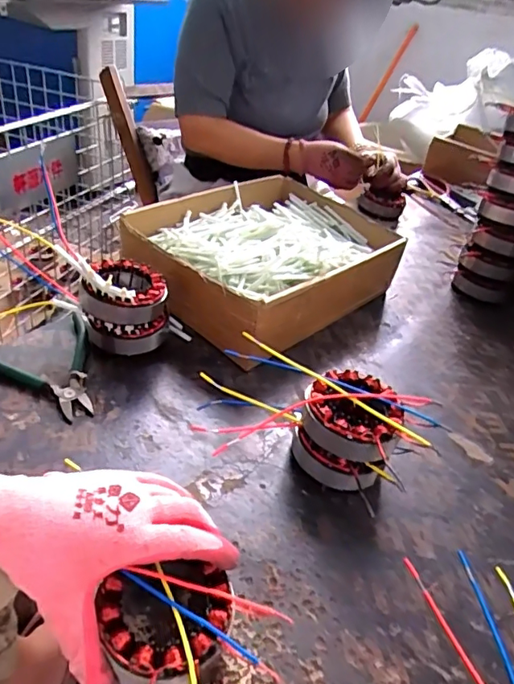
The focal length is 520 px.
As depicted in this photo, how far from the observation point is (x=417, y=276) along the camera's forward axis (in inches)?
32.12

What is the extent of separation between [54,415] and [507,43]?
1892mm

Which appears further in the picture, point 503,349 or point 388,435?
point 503,349

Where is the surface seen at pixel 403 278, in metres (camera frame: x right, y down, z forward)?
(0.225, -0.098, 0.799)

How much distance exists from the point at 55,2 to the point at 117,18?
0.790ft

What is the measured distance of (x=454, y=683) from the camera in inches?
14.02

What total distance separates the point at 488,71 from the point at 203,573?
1448 mm

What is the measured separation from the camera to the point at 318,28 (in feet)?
3.082

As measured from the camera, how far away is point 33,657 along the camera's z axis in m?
0.619

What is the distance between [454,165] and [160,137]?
667 mm

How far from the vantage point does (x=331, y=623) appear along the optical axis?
1.238 ft

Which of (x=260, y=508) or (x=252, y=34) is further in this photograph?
(x=252, y=34)

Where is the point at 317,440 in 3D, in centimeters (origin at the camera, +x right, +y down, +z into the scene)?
(5.1, 8.3, 44.4)

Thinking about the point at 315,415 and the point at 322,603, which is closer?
the point at 322,603

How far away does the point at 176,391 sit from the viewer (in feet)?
1.746

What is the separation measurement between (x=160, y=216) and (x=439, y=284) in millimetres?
440

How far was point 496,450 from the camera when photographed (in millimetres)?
539

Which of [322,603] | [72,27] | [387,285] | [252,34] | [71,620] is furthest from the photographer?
[72,27]

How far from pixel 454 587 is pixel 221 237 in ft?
1.421

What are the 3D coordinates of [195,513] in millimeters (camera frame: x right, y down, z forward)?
(-42, 116, 356)

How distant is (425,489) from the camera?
485mm

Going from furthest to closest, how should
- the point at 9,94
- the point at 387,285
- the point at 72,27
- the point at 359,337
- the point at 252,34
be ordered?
the point at 72,27 > the point at 9,94 > the point at 252,34 > the point at 387,285 > the point at 359,337

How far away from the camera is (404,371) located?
2.039 ft
